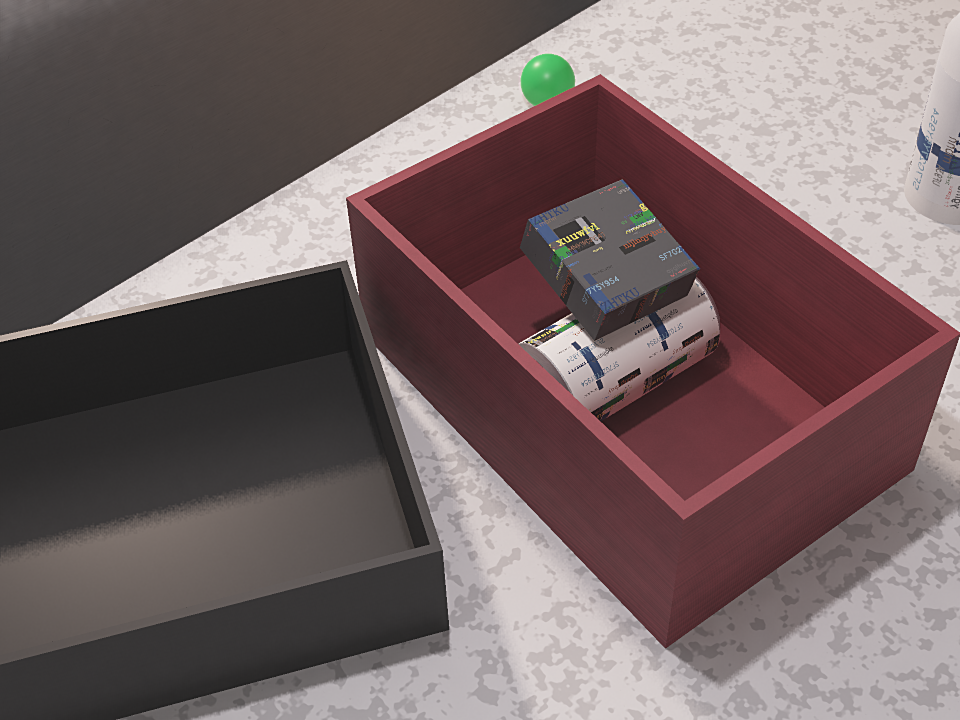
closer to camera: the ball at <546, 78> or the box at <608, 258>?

the box

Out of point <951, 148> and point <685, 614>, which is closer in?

Point <685, 614>, it seems.

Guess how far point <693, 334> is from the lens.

0.821 m from the camera.

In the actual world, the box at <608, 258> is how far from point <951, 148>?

Roughly 0.286 m.

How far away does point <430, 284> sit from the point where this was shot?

Roughly 0.765 m from the viewpoint.

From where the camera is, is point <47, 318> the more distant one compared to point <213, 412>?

Yes.

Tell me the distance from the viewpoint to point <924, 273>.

It's 0.923 m away.

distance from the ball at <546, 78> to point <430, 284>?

That's roughly 0.323 m.

